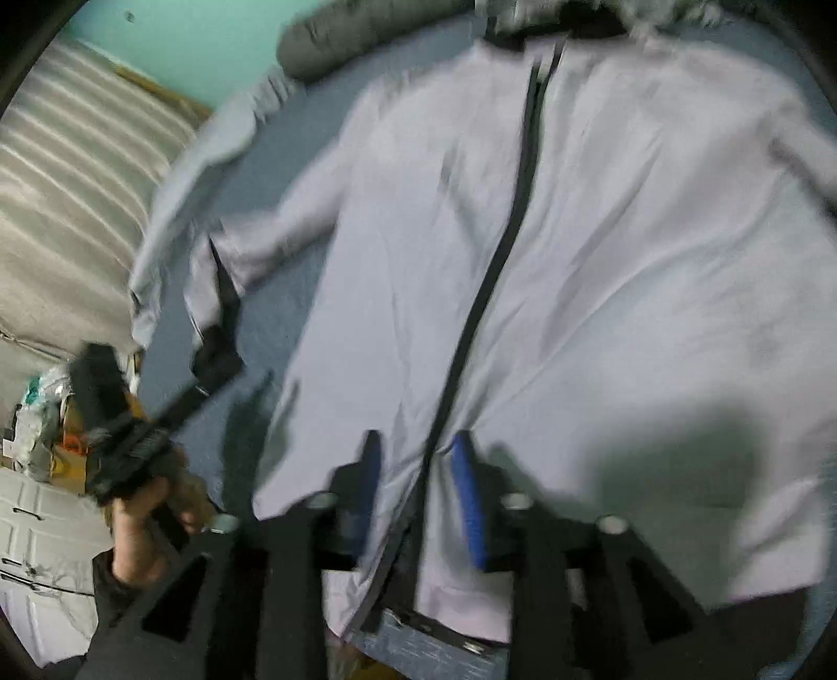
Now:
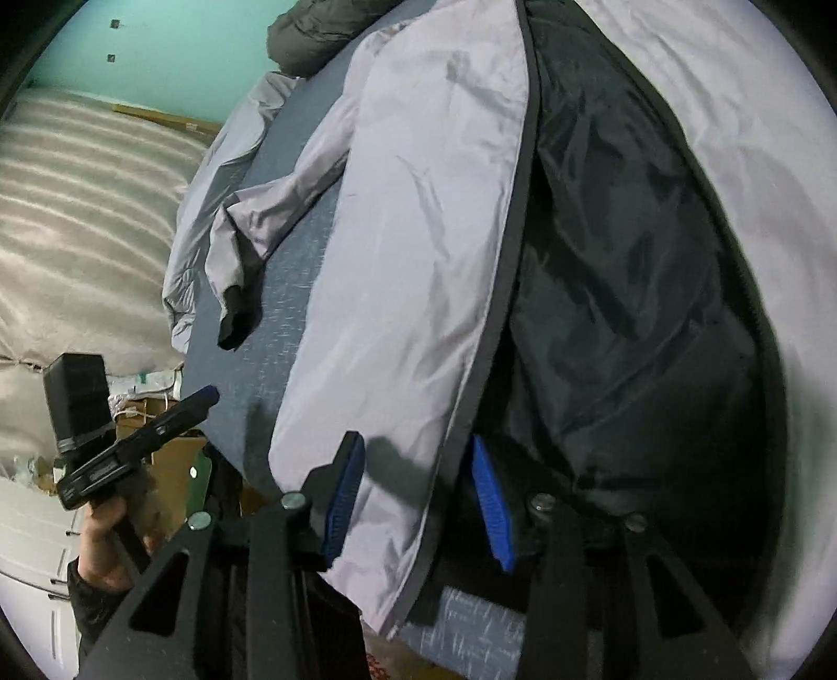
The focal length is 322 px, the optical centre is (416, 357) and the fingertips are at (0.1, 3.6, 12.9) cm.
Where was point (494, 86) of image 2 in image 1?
[481, 199]
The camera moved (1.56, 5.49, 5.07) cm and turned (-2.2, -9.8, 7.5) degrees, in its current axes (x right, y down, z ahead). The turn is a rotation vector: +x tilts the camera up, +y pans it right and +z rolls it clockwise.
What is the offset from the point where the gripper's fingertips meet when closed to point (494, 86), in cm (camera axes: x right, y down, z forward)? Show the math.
Same point in image 1: (481, 199)
Lens distortion: too large to triangulate
Depth by eye ≈ 14.5 cm
Right of the camera ≈ 5.0 cm
Down from the camera ≈ -17.2 cm
From the fingertips = (right, down, depth) − fingertips = (5.0, -17.2, 14.5) − (0.1, 3.6, 12.9) = (4.9, -20.8, 1.6) cm
Would closing now pinch that exact spot? no
